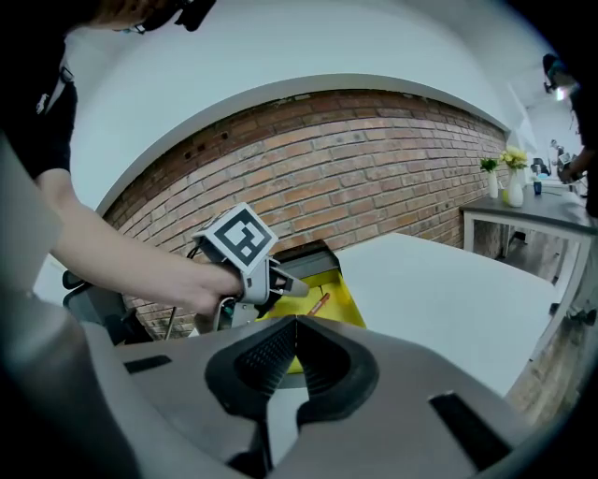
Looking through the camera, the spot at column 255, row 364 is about six centimetres away.
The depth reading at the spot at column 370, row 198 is fifty-five centimetres.
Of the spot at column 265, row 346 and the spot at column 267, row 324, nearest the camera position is the spot at column 265, row 346.
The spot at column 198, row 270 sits thirteen centimetres from the camera.
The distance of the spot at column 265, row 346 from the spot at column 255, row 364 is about one centimetre.
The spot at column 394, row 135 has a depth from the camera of forty-nine centimetres.
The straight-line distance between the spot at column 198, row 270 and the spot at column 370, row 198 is sixty-three centimetres.
